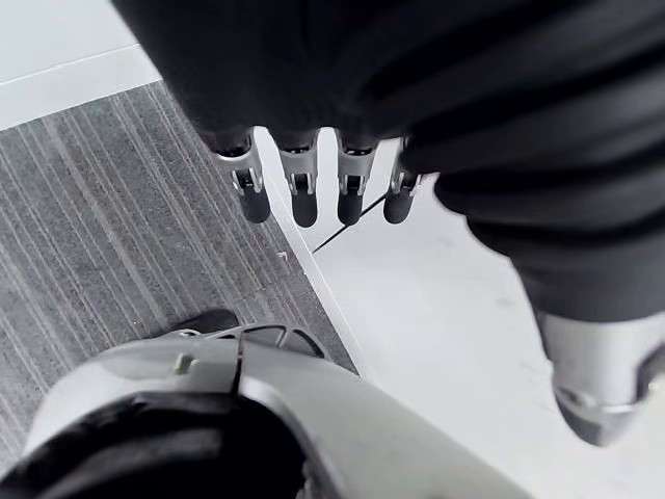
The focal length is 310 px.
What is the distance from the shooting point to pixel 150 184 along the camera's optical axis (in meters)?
0.557

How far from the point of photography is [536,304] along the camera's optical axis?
8.9 centimetres

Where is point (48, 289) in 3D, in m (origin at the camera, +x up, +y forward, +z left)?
(-0.053, 0.496, 0.465)

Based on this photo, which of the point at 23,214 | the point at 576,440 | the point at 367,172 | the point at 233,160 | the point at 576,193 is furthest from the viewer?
the point at 23,214

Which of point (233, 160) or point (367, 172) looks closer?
point (233, 160)

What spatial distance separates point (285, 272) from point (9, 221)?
439 mm

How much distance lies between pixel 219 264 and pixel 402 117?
0.568 metres

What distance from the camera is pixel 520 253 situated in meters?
0.076

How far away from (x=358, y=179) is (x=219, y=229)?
0.494 meters

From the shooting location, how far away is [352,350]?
627mm

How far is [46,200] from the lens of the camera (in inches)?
19.96

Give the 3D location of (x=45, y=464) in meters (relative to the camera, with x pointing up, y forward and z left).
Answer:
(-0.061, 0.089, 0.087)

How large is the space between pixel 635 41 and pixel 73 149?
70.2cm

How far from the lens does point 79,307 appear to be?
0.507 meters

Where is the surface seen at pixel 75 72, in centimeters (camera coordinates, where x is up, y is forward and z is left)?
(27.3, 46.5, 39.6)

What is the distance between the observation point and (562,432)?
0.201 meters

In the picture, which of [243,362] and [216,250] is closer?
[243,362]

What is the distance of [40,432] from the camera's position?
0.107 metres

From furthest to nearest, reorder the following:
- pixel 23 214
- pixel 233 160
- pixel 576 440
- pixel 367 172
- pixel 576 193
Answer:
pixel 23 214
pixel 576 440
pixel 367 172
pixel 233 160
pixel 576 193

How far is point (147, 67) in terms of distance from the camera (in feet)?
1.726

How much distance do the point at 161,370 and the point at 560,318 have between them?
110mm

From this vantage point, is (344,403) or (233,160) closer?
(344,403)

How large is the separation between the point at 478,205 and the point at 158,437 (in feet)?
0.307
